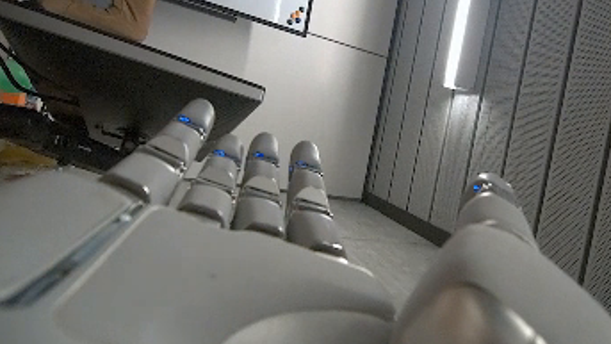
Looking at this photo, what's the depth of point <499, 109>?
approximately 1.6 meters
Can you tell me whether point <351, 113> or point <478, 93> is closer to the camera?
point <478, 93>
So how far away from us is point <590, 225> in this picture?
approximately 1.2 meters
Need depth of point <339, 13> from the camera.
approximately 2.2 meters
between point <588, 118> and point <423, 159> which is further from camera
point <423, 159>
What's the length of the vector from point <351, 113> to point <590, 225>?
approximately 1.4 meters
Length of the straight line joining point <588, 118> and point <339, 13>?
approximately 1.4 meters
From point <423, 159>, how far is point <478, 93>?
approximately 0.4 meters
